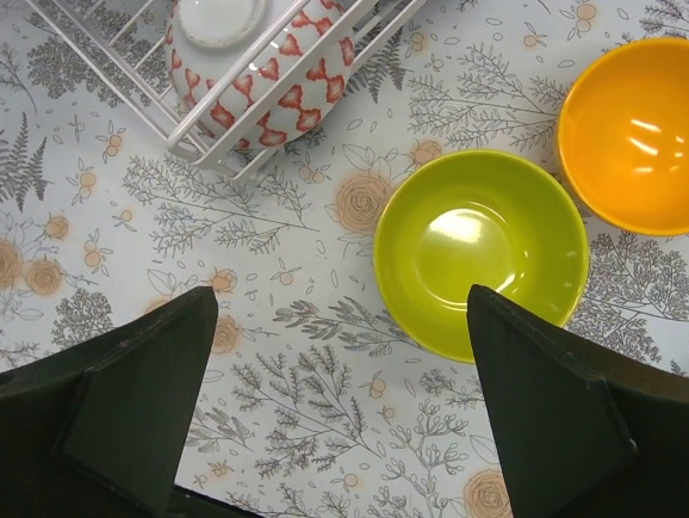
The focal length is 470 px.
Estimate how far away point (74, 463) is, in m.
0.072
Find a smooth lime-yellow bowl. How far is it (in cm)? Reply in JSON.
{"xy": [482, 253], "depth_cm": 28.9}
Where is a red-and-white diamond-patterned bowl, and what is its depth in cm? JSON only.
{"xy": [278, 65], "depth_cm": 24.0}
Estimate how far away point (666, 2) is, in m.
0.316
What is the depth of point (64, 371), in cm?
8.0
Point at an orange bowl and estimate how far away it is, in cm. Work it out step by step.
Location: (645, 135)
Opposite edges: (640, 41), (640, 233)
Apparent size = 233 - 41 = 192 px
Real size ≈ 10.8 cm
Distance = focal length * real size / apparent size = 470 * 10.8 / 192 = 26.4 cm
